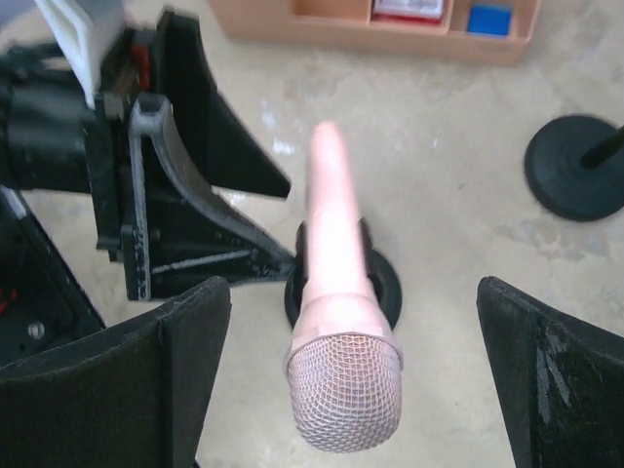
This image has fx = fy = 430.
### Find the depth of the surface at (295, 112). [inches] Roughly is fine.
~18 in

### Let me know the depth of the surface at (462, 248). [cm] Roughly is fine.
~41 cm

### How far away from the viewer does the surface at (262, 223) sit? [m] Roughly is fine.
~0.44 m

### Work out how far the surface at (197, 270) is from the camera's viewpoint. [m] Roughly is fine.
~0.22 m

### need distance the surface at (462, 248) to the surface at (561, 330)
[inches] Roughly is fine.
~13 in

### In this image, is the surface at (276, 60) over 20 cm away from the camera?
yes

